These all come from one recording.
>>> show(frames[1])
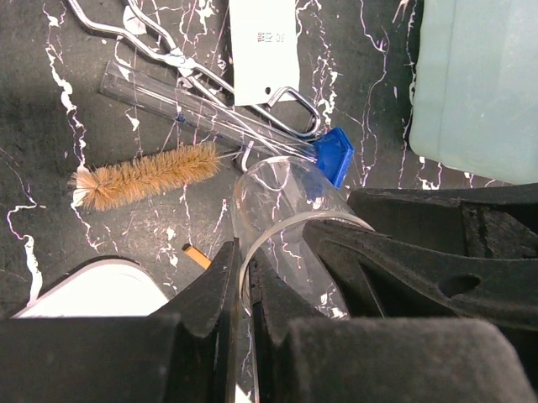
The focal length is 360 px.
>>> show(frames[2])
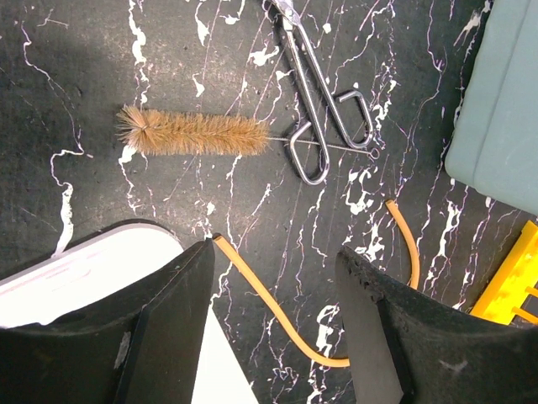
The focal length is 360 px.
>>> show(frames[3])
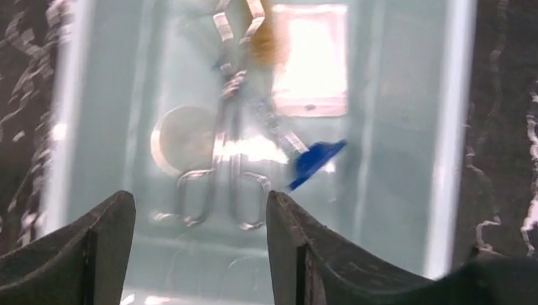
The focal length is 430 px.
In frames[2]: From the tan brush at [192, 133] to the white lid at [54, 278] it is 12.3 centimetres.
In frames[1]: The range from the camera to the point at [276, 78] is 26.8 centimetres.
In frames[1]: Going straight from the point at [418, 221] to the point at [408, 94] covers 23.2 centimetres.
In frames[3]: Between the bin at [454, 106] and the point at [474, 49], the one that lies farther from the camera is the point at [474, 49].
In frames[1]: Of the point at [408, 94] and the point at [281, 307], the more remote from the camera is the point at [408, 94].
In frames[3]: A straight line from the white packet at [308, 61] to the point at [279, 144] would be 7.5 centimetres long.
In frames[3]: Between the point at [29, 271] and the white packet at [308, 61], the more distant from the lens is the white packet at [308, 61].
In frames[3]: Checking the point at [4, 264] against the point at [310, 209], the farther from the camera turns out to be the point at [310, 209].
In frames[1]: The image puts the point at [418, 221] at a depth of 13.8 centimetres.
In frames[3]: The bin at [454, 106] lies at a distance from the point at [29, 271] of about 22.2 centimetres.
